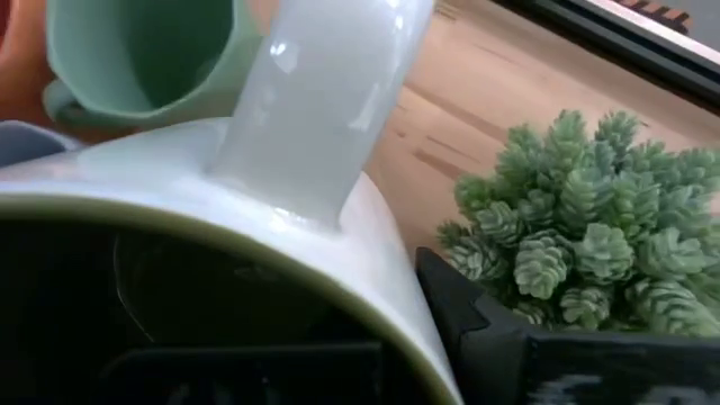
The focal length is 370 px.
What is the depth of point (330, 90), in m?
0.077
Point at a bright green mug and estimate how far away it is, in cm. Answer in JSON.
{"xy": [151, 57], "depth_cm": 21.8}
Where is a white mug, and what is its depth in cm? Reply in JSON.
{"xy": [249, 183], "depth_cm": 7.7}
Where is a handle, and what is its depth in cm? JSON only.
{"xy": [323, 83], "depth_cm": 7.6}
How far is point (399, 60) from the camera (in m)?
0.079
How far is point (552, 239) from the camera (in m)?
0.149
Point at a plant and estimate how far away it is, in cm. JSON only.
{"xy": [586, 242], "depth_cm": 14.0}
